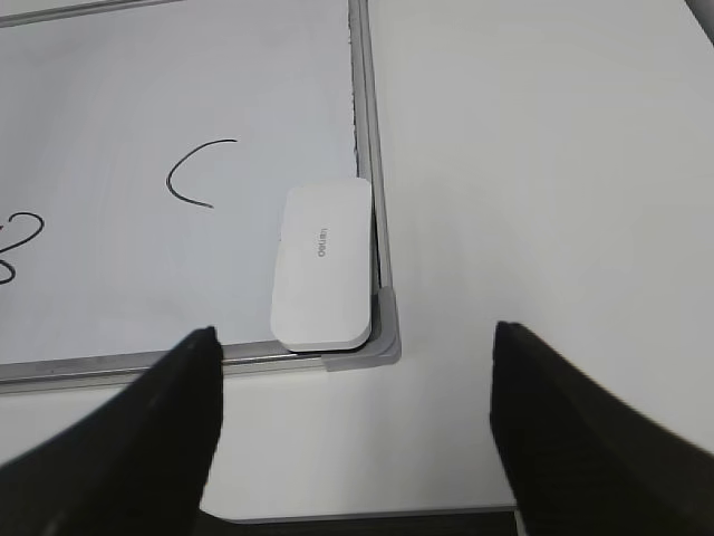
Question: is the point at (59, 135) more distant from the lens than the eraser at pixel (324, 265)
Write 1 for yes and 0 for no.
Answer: 1

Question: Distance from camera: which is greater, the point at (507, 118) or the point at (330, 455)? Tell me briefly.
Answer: The point at (507, 118), it's more distant.

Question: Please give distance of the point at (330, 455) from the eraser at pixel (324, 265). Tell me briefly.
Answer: Straight line: 10.7 centimeters.

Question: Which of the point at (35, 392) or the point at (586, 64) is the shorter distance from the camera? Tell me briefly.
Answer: The point at (35, 392).

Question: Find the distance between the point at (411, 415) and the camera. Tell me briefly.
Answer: 30.3 centimeters or so.

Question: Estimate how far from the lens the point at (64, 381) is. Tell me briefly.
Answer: Roughly 33.2 centimeters.

